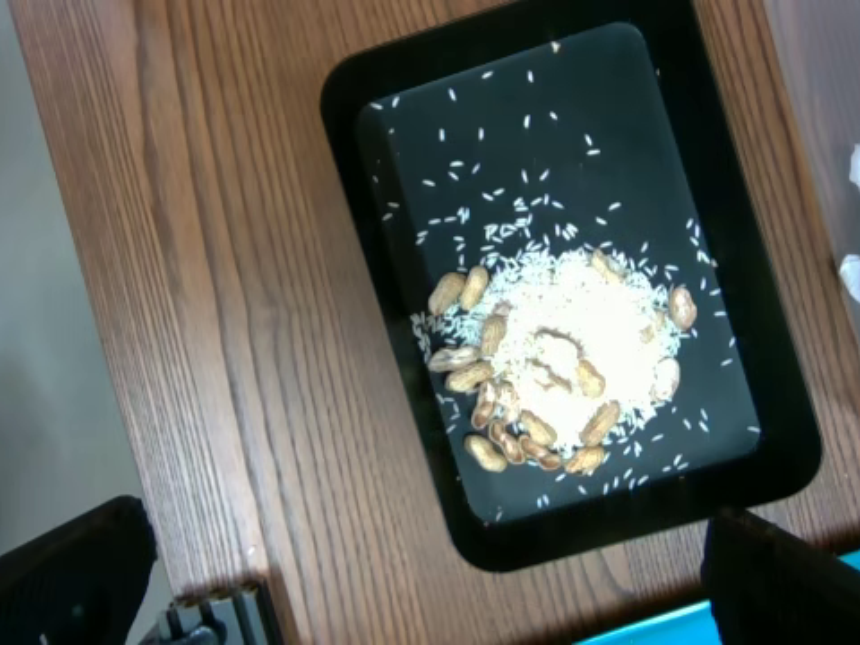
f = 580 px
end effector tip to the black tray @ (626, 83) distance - 297 millimetres
